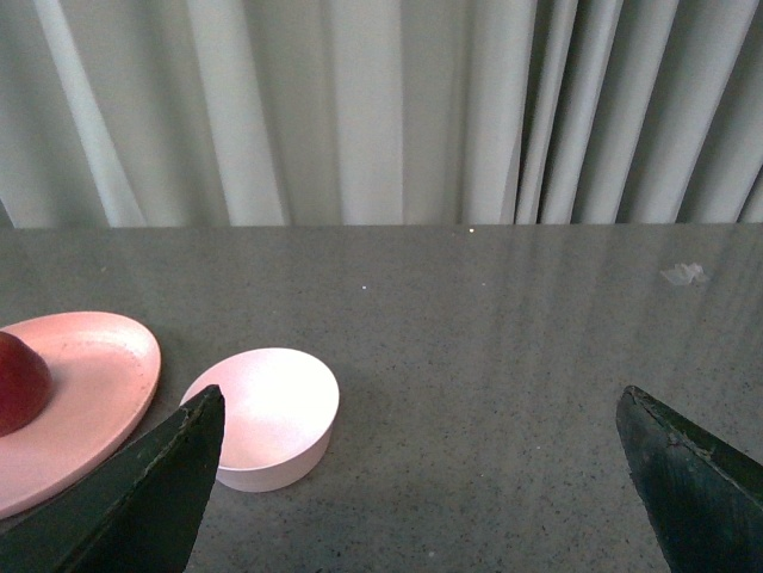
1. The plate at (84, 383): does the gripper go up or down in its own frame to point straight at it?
down
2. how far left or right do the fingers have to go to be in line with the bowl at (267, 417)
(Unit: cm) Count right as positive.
-10.6
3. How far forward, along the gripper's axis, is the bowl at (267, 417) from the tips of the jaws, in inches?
8.6
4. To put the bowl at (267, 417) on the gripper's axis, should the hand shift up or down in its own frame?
down
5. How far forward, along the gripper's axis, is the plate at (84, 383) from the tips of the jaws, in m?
0.257
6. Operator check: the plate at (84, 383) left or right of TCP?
left
